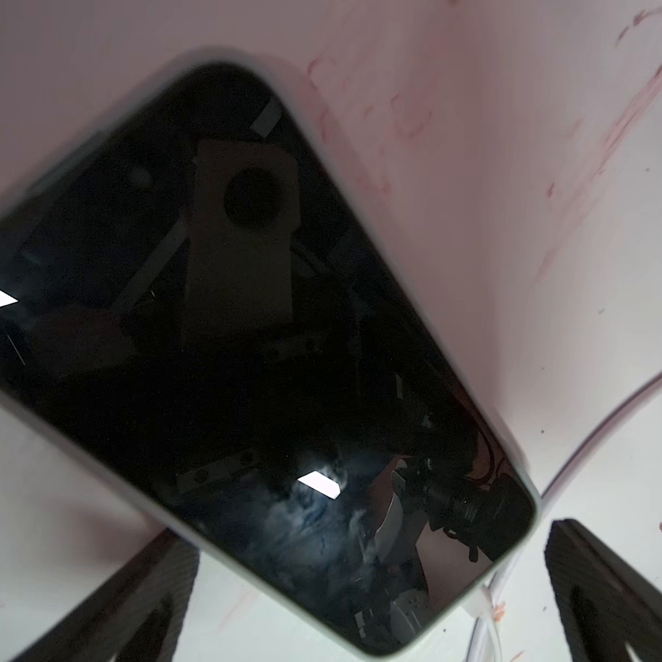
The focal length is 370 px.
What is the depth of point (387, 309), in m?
0.086
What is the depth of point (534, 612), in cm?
15.3
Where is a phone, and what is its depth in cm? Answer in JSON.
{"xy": [172, 302], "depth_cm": 7.1}
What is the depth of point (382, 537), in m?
0.104
